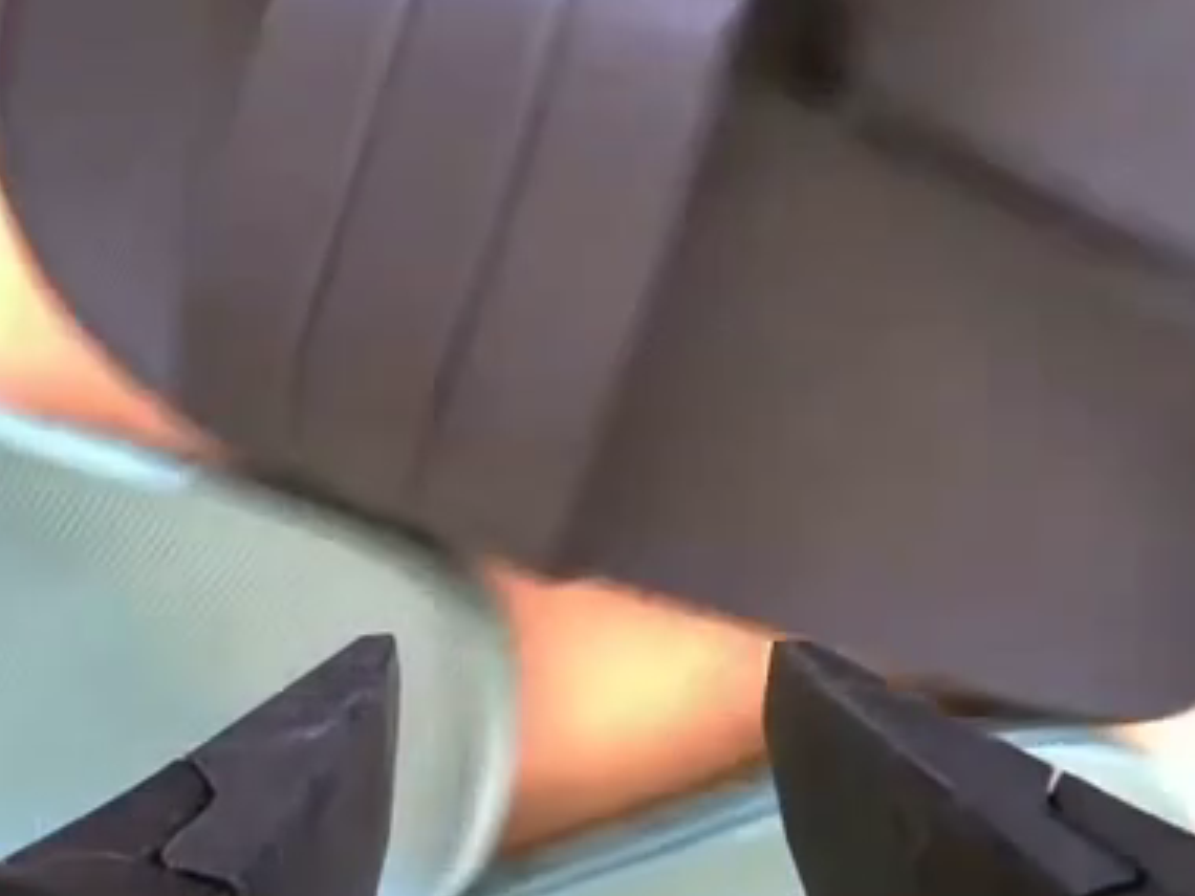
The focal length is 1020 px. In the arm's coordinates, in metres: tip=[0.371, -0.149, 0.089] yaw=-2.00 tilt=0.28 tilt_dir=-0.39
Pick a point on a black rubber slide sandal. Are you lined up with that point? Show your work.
Black rubber slide sandal: at (551, 221)
Where the gripper would land: (551, 575)
Offset right in the image ≈ -0.003 m
Offset up in the image ≈ 0.056 m
Image right, in the arm's axes = (cos(yaw), sin(yaw)) = (cos(-2.00), sin(-2.00)) = (-0.416, -0.909)
Image up, in the arm's axes = (-sin(yaw), cos(yaw)) = (0.909, -0.416)
Move = offset right * image right + offset up * image up = -0.003 * (-0.416, -0.909) + 0.056 * (0.909, -0.416) = (0.052, -0.021) m
Goal = tip + move = (0.371, -0.149) + (0.052, -0.021) = (0.423, -0.170) m
Length of the move = sqrt(0.052^2 + (-0.021)^2) = 0.056 m
Lined up (within 0.02 m)? 0.056 >= 0.02, so no
